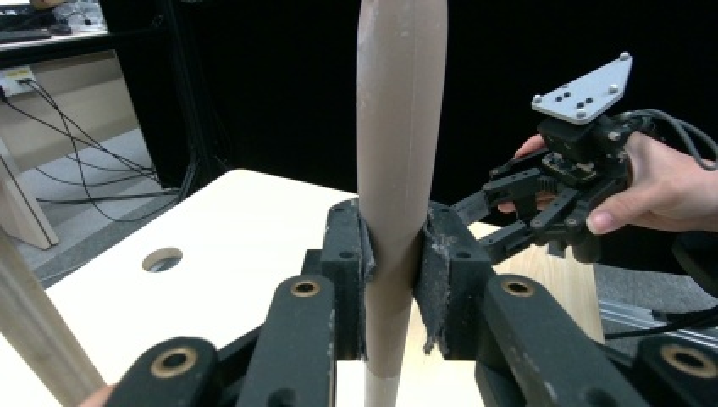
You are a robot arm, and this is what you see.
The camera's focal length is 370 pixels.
- Is a handle visible? (Y/N)
- Y.
- the depth at the spot at pixel (217,80)? Roughly is fine.
- Around 1405 millimetres.
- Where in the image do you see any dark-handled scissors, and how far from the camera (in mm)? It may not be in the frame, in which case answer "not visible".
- not visible
